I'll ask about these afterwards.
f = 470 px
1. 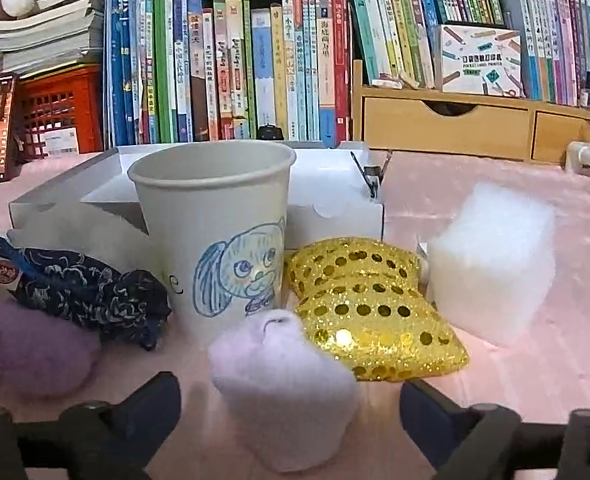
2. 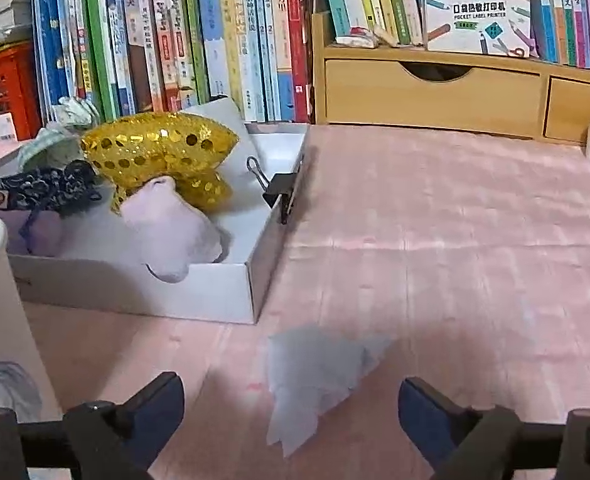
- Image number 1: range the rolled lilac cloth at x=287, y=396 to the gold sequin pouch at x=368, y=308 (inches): 2.8
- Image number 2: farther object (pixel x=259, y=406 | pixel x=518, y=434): pixel x=259, y=406
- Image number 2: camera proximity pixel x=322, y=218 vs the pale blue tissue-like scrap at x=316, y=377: pale blue tissue-like scrap at x=316, y=377
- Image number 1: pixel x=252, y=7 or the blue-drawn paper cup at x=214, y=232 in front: blue-drawn paper cup at x=214, y=232
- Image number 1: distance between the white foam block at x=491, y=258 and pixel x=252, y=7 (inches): 22.1
